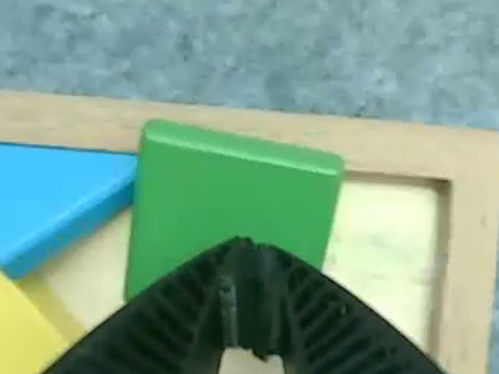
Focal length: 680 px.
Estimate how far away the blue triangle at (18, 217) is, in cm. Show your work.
True size ≈ 2.5 cm
Edges: (14, 278), (25, 145)
Size in pixels = √((25 − 14)² + (278 − 145)²) = 133 px
Distance from the camera = focal length × true size / size in pixels = 680 × 2.5 / 133 = 12.8 cm
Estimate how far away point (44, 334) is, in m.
0.129
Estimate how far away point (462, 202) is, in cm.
12.6
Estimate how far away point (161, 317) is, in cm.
10.2
